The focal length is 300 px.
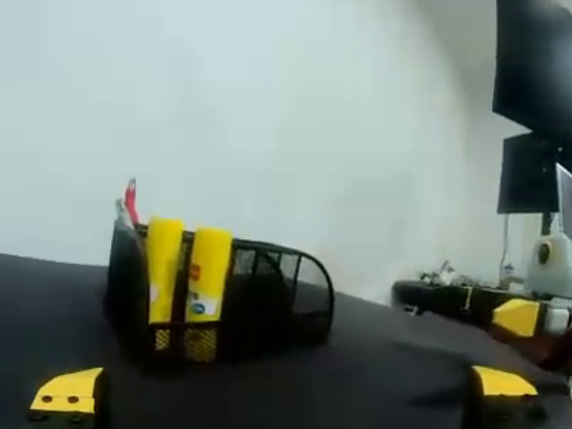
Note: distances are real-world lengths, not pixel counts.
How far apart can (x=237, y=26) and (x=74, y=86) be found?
1.394ft

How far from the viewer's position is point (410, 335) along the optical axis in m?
0.416

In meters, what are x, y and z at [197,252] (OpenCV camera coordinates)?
(-0.071, 0.030, 0.234)

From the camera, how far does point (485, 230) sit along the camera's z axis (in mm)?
1994

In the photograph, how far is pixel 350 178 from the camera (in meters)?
0.989

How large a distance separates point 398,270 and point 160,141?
111.3 cm

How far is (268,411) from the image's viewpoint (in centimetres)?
17.1

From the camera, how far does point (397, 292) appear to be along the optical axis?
128.1 cm

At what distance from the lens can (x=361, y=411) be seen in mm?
184

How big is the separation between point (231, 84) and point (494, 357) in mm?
745

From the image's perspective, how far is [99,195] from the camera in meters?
0.484

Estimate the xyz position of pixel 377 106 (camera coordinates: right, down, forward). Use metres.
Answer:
(0.350, -0.421, 1.075)

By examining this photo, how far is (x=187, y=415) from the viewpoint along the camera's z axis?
0.146 metres

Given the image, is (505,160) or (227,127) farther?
(505,160)

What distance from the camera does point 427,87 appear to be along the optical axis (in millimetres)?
1383

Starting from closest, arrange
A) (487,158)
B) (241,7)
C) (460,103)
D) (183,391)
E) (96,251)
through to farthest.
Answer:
(183,391) → (96,251) → (241,7) → (460,103) → (487,158)

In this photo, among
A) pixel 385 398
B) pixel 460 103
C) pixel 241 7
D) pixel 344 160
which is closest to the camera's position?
pixel 385 398

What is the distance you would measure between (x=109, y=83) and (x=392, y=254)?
1.179 m

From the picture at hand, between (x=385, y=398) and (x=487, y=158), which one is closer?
(x=385, y=398)

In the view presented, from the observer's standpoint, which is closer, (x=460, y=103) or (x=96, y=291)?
(x=96, y=291)

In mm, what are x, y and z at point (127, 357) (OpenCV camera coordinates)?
(-127, 112, 198)

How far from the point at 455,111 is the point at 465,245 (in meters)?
0.916

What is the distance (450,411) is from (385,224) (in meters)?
1.027
